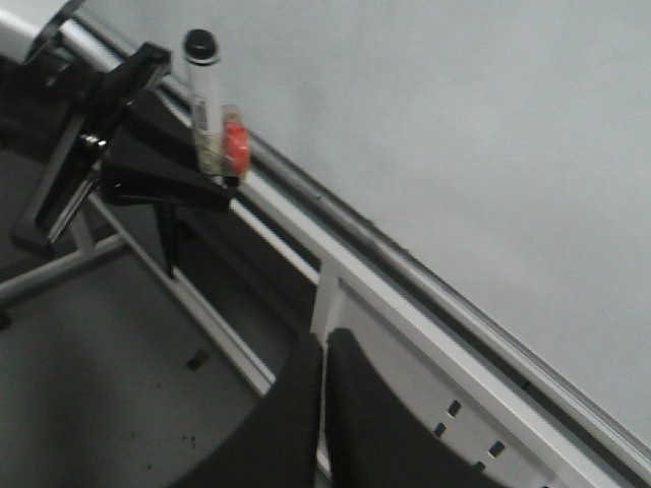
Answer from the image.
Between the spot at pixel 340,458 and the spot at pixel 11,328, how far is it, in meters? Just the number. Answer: 1.359
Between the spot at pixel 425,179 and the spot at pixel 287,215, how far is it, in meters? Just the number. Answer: 0.162
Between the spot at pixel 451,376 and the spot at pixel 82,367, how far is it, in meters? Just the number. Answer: 1.037
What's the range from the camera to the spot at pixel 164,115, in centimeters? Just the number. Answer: 28.8
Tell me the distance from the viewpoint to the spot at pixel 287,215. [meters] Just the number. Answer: 0.424
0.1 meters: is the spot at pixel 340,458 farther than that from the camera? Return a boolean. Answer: False
